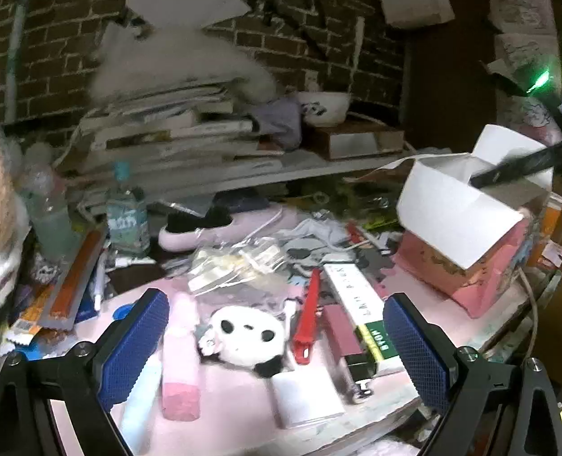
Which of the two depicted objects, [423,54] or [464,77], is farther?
[423,54]

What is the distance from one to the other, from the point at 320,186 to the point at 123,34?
547 millimetres

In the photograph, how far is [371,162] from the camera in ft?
1.471

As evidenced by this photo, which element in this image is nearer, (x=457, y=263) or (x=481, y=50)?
(x=457, y=263)

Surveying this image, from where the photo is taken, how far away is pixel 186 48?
1.357 feet

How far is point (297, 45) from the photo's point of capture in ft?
2.086

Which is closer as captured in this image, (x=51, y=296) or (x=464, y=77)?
(x=51, y=296)

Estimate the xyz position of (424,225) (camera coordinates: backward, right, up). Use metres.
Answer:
(-0.250, 0.143, 0.001)

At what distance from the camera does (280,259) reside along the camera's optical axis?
0.857 feet

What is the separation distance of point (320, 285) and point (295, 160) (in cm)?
21.5

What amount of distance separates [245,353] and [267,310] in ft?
0.239

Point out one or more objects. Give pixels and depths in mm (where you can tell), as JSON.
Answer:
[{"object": "red clip", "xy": [307, 324], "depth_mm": 218}, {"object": "pink tube", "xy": [181, 360], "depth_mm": 178}, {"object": "panda plush", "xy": [246, 335], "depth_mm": 185}, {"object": "pink cartoon box", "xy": [464, 274]}, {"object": "panda bowl", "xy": [325, 108], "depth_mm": 432}, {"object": "pink hairbrush", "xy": [219, 225], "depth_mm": 334}]

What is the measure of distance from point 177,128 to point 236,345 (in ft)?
1.051

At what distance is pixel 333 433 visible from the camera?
142 millimetres

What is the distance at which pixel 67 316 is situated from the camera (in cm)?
17.0

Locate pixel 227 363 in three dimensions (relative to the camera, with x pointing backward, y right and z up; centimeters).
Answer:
(-19.0, -4.0, -10.3)

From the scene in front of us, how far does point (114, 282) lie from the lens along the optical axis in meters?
0.248

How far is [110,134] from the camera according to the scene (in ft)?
1.147
